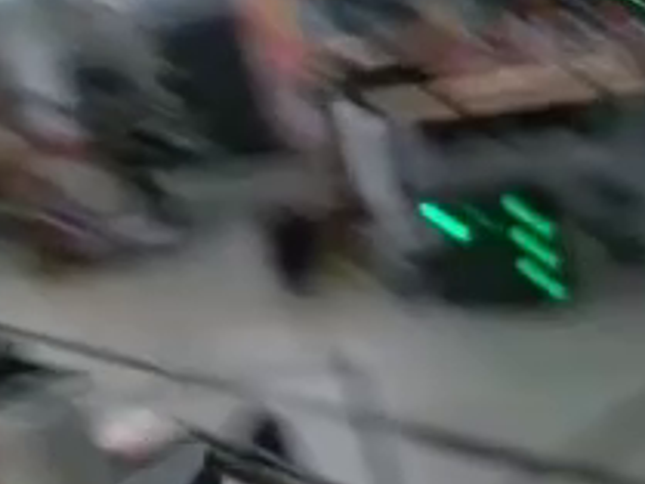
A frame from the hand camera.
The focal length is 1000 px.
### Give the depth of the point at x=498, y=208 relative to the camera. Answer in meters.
3.588 meters

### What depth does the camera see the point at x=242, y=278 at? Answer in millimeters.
4711 millimeters

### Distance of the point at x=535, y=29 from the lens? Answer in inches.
140.2 inches

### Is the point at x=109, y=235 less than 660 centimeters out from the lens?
Yes

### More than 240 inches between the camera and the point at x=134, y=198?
No

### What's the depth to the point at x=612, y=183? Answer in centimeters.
357.8 centimeters

